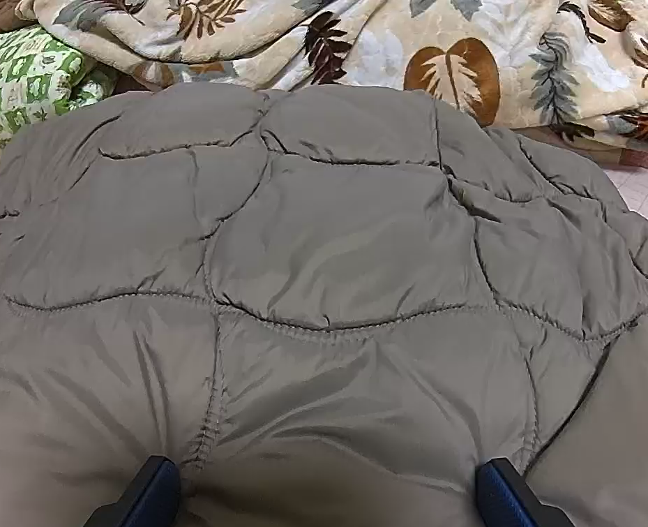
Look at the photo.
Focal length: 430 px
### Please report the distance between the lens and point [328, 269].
13.9 cm

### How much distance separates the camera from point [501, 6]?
42.1 cm

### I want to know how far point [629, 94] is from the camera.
39.2 cm

